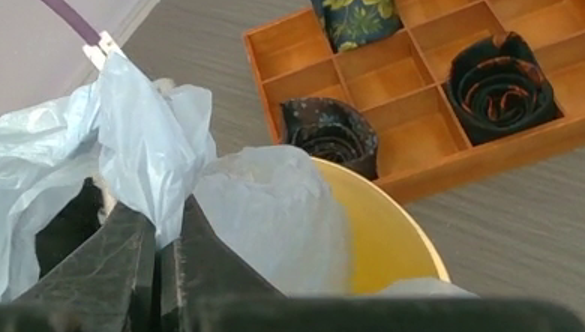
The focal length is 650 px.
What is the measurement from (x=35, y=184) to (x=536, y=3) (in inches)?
26.95

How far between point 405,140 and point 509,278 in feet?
0.554

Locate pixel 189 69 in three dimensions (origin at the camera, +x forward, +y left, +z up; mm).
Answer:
(844, 136, 127)

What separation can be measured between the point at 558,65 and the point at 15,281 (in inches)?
25.07

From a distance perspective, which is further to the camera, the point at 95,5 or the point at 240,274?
the point at 95,5

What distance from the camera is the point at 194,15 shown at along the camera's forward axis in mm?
899

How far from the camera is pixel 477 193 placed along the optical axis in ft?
2.155

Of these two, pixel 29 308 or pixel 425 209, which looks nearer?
pixel 29 308

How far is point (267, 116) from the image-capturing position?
2.325ft

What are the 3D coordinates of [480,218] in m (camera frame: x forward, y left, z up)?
(0.643, -0.168, -0.047)

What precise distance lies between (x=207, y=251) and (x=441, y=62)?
669 mm

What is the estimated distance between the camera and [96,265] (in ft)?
0.299

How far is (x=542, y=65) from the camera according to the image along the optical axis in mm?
689

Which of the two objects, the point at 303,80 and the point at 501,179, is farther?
the point at 303,80

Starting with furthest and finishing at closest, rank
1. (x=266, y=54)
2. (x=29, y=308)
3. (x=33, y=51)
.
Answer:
(x=33, y=51), (x=266, y=54), (x=29, y=308)

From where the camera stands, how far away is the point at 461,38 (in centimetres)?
74.4

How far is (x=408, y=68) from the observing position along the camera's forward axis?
748mm

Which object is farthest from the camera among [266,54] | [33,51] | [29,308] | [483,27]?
[33,51]

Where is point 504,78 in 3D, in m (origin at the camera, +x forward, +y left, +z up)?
(0.660, -0.198, 0.084)

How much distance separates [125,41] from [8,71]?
17.3cm

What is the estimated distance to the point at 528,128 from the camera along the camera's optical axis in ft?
2.040

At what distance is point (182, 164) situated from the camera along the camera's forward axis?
117 mm

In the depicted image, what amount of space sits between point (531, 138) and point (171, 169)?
562 mm
